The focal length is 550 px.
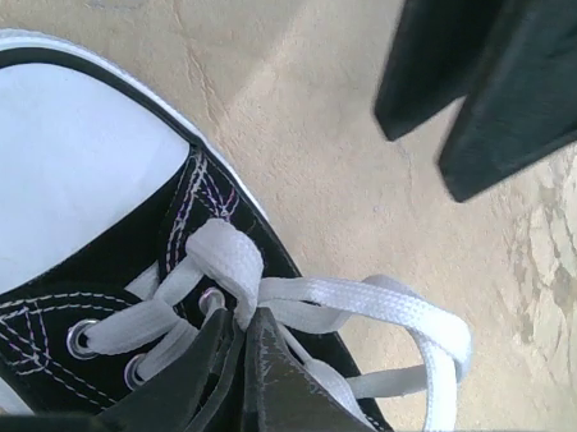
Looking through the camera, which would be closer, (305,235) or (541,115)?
(541,115)

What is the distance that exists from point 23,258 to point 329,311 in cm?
7.8

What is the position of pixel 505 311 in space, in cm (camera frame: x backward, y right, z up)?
(-28.8, 11.3, -5.0)

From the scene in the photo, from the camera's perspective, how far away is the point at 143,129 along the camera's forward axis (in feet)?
0.473

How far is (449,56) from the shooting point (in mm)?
149

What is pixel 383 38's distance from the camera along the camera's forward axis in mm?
257

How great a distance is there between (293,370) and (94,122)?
80 mm

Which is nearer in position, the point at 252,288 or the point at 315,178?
the point at 252,288

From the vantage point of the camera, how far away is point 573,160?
0.348 metres

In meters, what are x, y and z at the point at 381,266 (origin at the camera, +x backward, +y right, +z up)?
(-0.239, 0.040, -0.022)

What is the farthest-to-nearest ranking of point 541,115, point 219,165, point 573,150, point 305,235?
1. point 573,150
2. point 305,235
3. point 219,165
4. point 541,115

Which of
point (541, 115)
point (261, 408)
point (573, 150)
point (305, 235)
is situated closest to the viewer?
point (261, 408)

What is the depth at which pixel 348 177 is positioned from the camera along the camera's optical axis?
0.767 ft

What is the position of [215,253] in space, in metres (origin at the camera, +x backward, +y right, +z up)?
(-0.137, -0.018, -0.009)

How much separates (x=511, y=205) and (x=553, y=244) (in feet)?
0.149

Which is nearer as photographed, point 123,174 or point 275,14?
point 123,174

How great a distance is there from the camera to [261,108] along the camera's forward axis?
0.211 m

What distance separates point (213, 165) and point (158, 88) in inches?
1.79

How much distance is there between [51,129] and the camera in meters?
0.128

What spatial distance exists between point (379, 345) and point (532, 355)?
0.115 meters

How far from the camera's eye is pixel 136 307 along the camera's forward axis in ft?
0.434

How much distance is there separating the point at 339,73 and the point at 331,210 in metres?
0.060

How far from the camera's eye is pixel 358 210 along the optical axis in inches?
9.24
